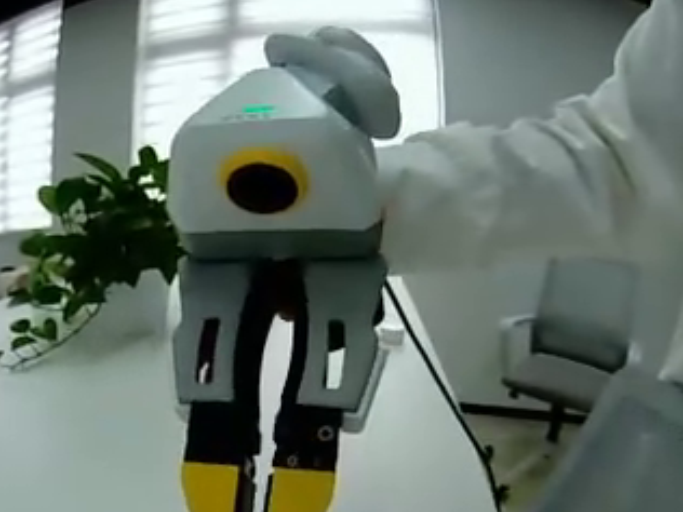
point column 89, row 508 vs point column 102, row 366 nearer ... point column 89, row 508
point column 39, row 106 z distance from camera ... 267.4 cm
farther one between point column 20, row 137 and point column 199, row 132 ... point column 20, row 137
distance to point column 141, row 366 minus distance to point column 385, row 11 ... -177.2 cm
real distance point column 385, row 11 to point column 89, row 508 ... 271.8 cm
